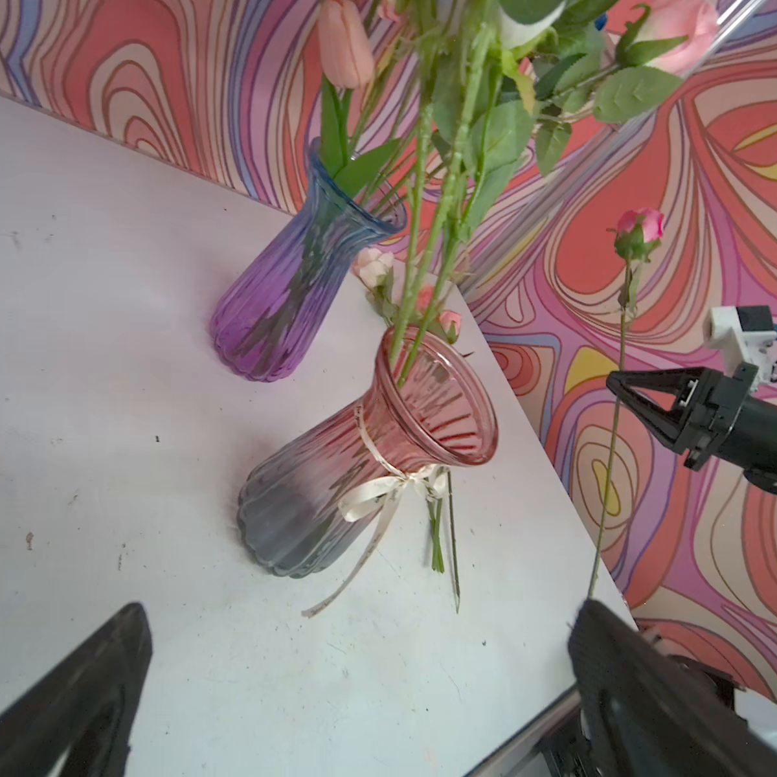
With the gripper as reference, the purple vase located at (273,309) sits to the left.
Only counting the approach direction, the purple vase located at (273,309) is forward of the fingertip plane by 340 mm.
Distance from the fingertips to the cream ribbon: 188 mm.
Taken left-right from the claw, the pink vase located at (303,495) is located 39 mm left.
